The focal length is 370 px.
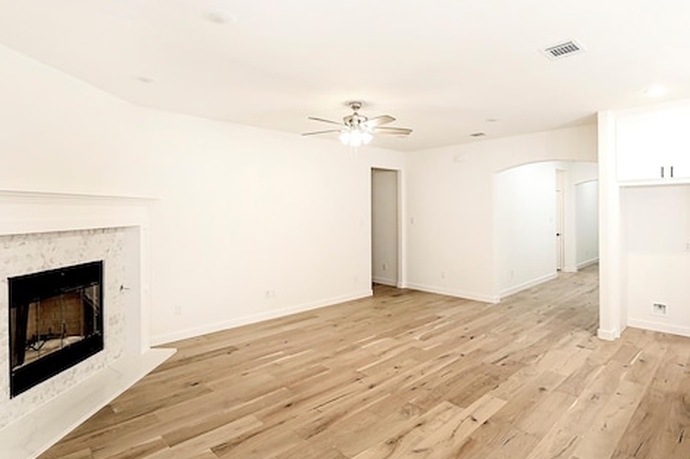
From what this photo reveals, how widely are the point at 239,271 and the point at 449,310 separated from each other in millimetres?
3202

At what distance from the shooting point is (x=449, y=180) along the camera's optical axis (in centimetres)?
673

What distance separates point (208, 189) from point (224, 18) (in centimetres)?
293

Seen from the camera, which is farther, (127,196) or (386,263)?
(386,263)

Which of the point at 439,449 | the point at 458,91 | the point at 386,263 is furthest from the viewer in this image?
the point at 386,263

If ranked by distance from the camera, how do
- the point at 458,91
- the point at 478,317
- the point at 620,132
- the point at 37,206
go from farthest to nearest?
the point at 478,317 > the point at 620,132 > the point at 458,91 > the point at 37,206

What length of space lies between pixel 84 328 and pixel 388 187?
558cm

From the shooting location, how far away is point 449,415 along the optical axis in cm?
290

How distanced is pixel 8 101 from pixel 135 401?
8.19 feet

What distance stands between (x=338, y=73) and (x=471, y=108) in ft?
6.14

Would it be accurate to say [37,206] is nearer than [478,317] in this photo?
Yes

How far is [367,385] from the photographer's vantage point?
345 cm

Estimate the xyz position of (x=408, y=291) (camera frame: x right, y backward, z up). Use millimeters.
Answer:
(1259, -7256, -1185)

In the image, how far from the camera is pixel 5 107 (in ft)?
9.27

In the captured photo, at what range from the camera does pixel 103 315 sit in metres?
3.98

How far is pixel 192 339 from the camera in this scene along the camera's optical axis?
4.72m

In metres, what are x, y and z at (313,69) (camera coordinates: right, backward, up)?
(-0.25, -3.06, 1.34)

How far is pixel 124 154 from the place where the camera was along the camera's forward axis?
4138 mm

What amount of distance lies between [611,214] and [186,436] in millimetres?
4874

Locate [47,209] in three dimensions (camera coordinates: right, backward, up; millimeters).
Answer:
(-2309, -3079, 166)

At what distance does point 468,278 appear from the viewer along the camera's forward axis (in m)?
6.59

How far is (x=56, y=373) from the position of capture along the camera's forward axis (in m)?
3.38

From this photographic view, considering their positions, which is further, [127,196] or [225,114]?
[225,114]
